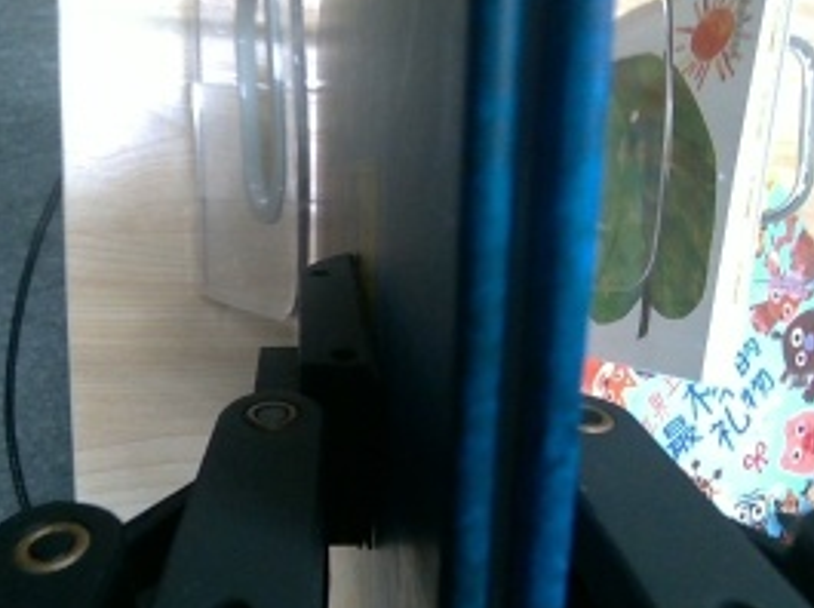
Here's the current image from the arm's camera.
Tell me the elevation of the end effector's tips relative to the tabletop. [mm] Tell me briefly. The tips are 225mm up.
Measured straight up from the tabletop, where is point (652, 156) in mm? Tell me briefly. Its height is 88mm.
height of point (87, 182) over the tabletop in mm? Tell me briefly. Its height is 0mm.
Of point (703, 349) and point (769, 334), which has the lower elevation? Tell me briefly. Point (769, 334) is lower.
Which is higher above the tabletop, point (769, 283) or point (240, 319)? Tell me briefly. Point (769, 283) is higher.
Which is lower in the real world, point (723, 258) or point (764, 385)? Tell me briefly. Point (764, 385) is lower.
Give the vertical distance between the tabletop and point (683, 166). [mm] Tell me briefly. It's 105mm up.
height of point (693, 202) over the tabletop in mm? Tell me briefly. Its height is 111mm.
